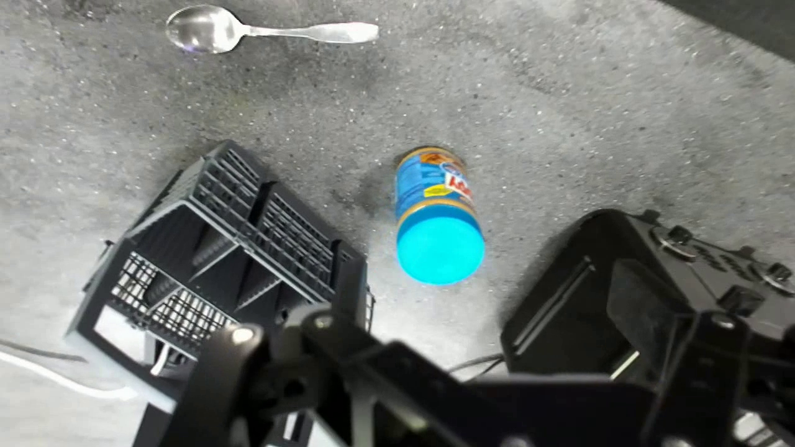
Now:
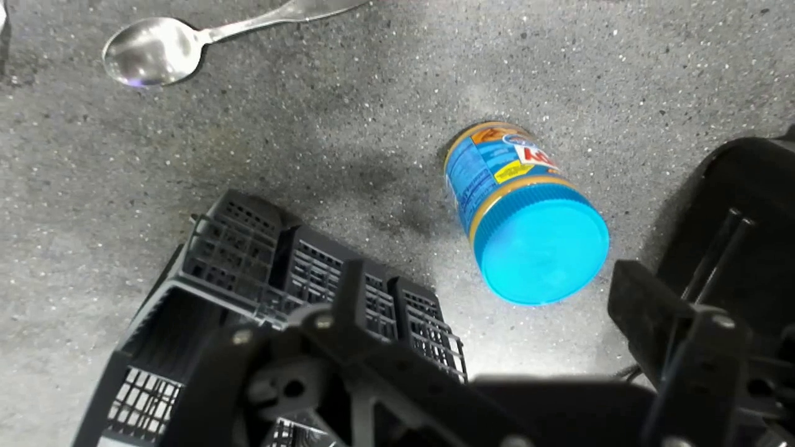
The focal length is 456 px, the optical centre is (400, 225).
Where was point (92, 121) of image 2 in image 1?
[139, 60]
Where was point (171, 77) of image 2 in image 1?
[214, 50]
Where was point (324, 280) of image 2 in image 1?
[286, 228]
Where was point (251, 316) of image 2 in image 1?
[232, 239]
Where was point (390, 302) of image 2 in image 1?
[330, 256]
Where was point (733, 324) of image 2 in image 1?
on the gripper
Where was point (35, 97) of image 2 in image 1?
[101, 30]
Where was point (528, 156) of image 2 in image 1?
[451, 183]
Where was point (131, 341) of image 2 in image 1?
[138, 233]
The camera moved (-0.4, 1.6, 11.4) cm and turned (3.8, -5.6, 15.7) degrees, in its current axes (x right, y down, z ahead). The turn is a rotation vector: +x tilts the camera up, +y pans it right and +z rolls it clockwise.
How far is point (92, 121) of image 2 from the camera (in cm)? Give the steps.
Same point in image 1: (139, 60)
Lens distortion: small
Corrected for the turn = (139, 60) rotated by (-3.8, 5.6, -15.7) degrees = (170, 166)
Disparity in x = 170 - 92 = 78 px
Pixels from centre = 170 - 400 = -230 px
Depth = (focal length * move right - pixels from centre * move ahead) / disparity = (456 * (-0.4) - (-230) * 11.4) / 78 = (-182.4 - (-2622)) / 78 = 2439.6 / 78 = 31.3 cm
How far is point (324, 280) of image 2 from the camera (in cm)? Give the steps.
Same point in image 1: (286, 228)
Lens distortion: small
Corrected for the turn = (286, 228) rotated by (-3.8, 5.6, -15.7) degrees = (340, 282)
Disparity in x = 340 - 324 = 16 px
Pixels from centre = 340 - 400 = -60 px
Depth = (focal length * move right - pixels from centre * move ahead) / disparity = (456 * (-0.4) - (-60) * 11.4) / 16 = (-182.4 - (-684)) / 16 = 501.6 / 16 = 31.4 cm
